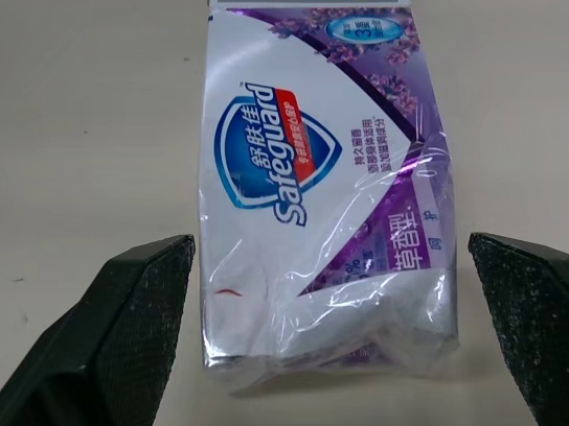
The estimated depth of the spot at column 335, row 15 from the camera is 0.127 m.
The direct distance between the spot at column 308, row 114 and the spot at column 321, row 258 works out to 0.041 m.
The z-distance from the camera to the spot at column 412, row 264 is 0.088 m.
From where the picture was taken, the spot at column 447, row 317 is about 0.084 m away.
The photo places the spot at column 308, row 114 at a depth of 0.109 m.
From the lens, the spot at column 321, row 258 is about 0.090 m away.
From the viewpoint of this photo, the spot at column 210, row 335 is 0.083 m away.
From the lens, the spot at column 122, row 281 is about 0.069 m away.
